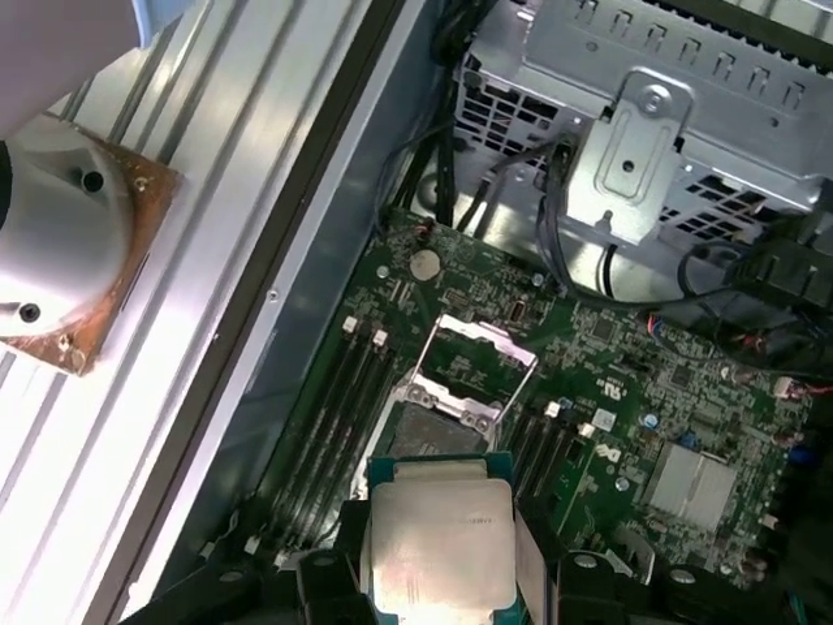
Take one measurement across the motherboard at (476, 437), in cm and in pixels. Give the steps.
Actual span ≈ 30.1 cm
Endpoints: (311, 367), (749, 554)
Span in the image = √((749 − 311)² + (554 − 367)²) = 476 px
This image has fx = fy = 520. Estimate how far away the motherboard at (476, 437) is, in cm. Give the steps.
Depth = focal length × actual span ÷ span in the image = 520 × 30.1 ÷ 476 = 32.9 cm
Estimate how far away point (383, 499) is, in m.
0.153
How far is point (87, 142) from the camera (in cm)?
34.0
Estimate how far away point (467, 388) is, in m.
0.332
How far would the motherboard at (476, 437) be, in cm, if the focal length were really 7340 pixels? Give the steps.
Depth = focal length × actual span ÷ span in the image = 7340 × 30.1 ÷ 476 = 464.1 cm
